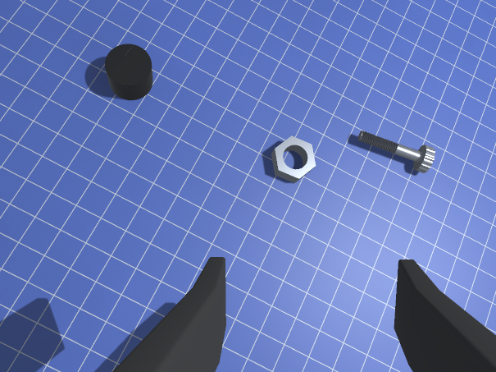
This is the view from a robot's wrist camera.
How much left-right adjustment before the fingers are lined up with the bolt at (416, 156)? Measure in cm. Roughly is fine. 6 cm to the right
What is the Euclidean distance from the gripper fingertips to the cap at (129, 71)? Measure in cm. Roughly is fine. 15 cm
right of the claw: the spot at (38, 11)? No
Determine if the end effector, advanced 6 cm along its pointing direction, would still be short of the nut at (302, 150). Yes
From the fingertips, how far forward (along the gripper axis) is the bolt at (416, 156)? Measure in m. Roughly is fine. 0.13 m
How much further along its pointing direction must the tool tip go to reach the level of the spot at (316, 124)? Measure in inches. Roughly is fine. 6 in
